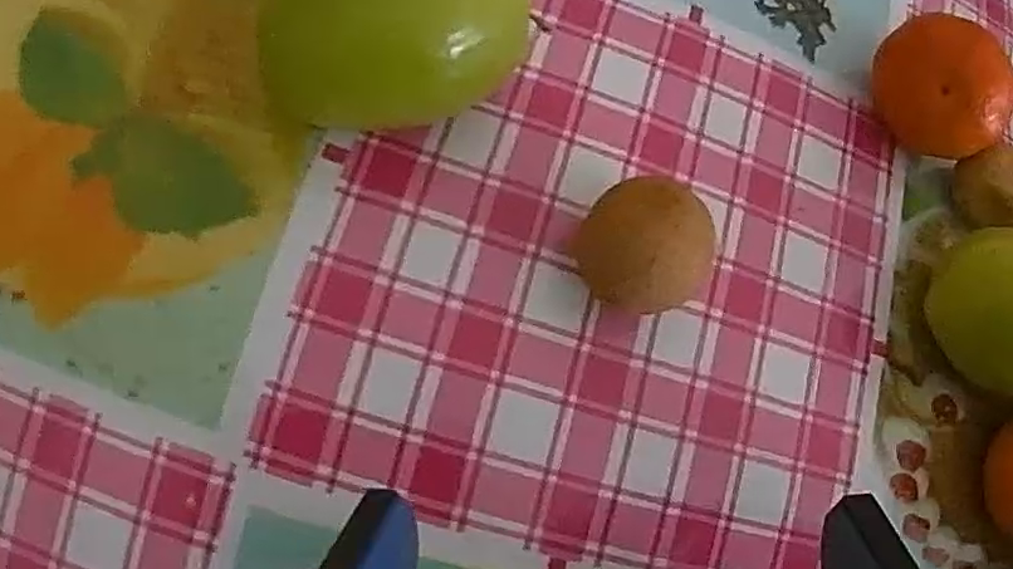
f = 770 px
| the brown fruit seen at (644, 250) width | 2.6 cm |
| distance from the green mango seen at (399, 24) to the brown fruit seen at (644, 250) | 5.7 cm |
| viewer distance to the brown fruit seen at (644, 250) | 13.6 cm |
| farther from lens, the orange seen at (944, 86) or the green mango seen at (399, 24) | the orange |
